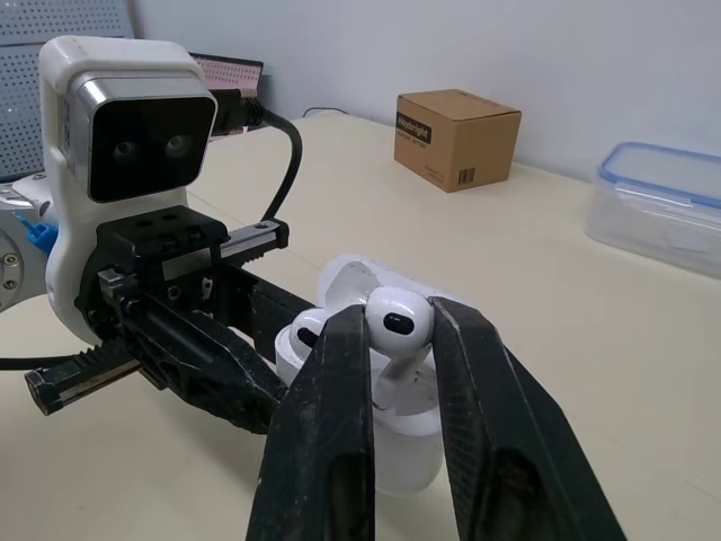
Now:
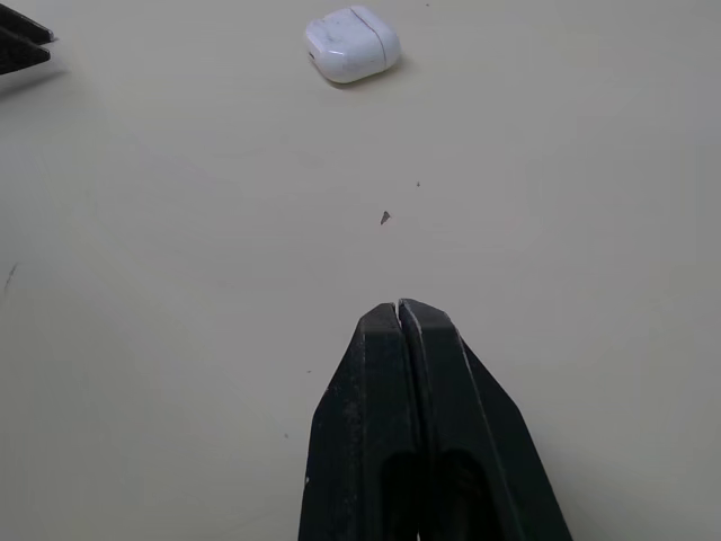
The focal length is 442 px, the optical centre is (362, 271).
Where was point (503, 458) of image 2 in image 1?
on the gripper
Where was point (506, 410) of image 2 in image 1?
on the gripper
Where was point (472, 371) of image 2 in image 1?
on the gripper
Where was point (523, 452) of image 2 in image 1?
on the gripper
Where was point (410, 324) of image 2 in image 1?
on the gripper
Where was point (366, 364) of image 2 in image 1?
on the gripper
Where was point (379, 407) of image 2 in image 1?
on the gripper
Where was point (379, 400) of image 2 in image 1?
on the gripper
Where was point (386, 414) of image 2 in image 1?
on the gripper
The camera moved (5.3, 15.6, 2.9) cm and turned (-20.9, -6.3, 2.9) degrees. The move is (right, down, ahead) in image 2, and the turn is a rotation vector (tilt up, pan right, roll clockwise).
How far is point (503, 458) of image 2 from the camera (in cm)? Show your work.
Same point in image 1: it moves with the camera, so can't triangulate
Depth ≈ 5.9 cm
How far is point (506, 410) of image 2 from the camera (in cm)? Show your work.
Same point in image 1: it moves with the camera, so can't triangulate
Depth ≈ 6.6 cm
